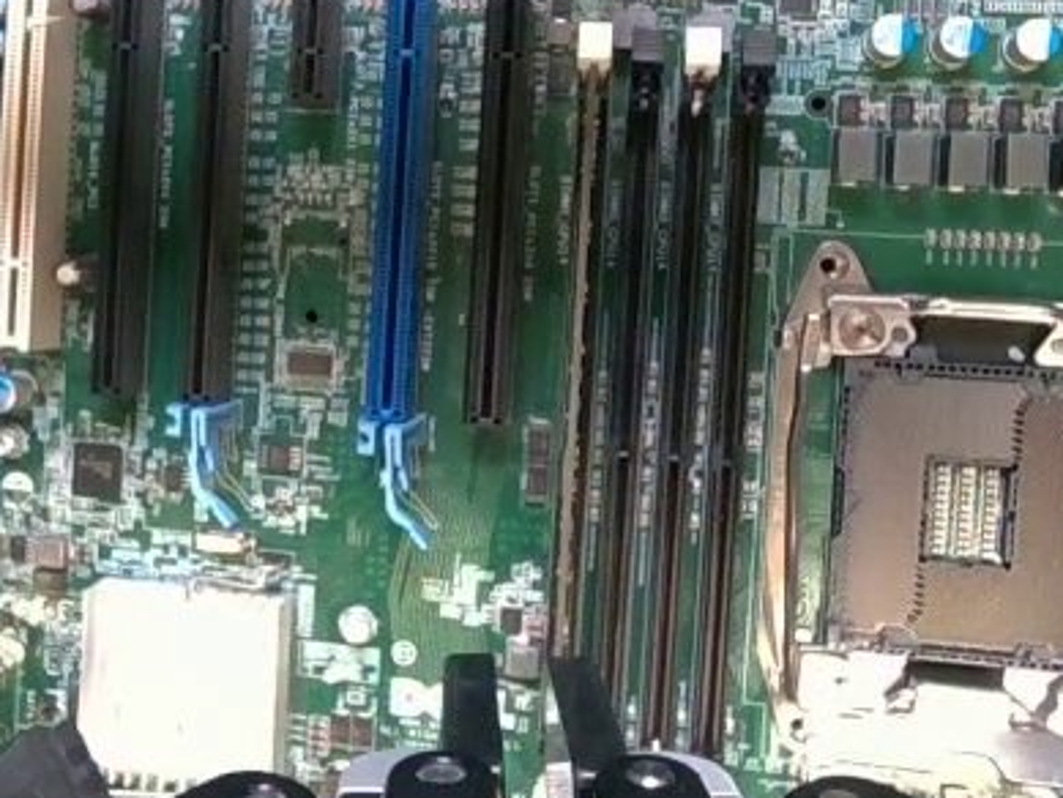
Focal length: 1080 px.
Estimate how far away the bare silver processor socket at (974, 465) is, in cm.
20.8
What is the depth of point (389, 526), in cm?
23.2
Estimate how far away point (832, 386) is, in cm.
21.6
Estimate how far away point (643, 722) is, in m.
0.221
